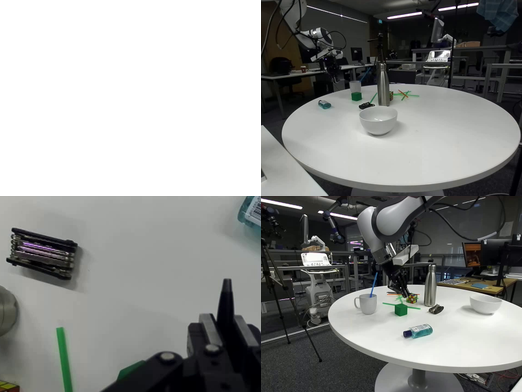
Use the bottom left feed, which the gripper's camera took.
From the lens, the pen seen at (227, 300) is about 166 mm away.
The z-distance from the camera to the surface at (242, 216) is 261 mm.
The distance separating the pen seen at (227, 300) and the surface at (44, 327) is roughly 280 mm.
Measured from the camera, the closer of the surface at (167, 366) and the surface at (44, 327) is the surface at (167, 366).
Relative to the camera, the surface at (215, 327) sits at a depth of 150 mm.
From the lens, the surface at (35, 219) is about 400 mm away.
